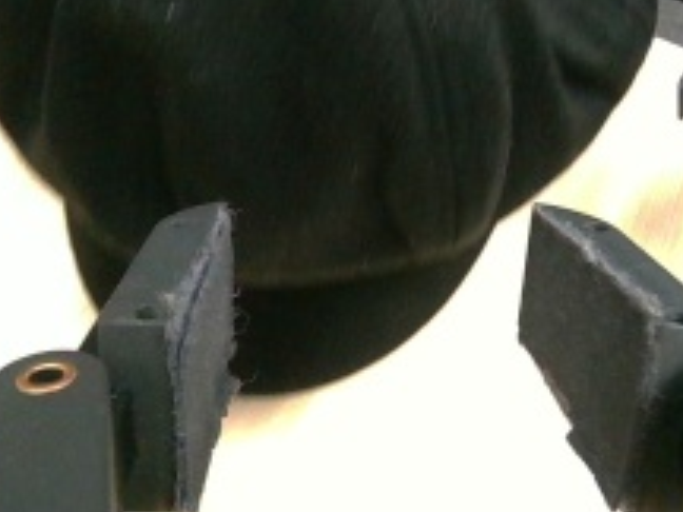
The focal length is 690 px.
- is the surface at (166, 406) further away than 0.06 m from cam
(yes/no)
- Yes.
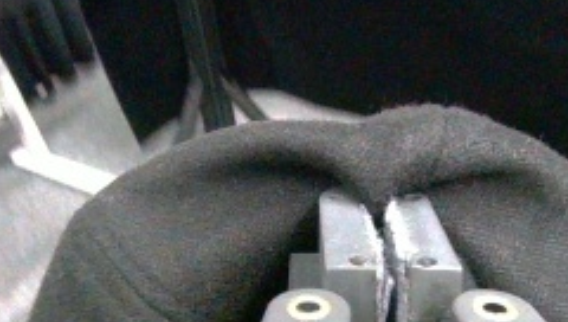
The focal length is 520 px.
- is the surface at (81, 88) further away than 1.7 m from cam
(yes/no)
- Yes.
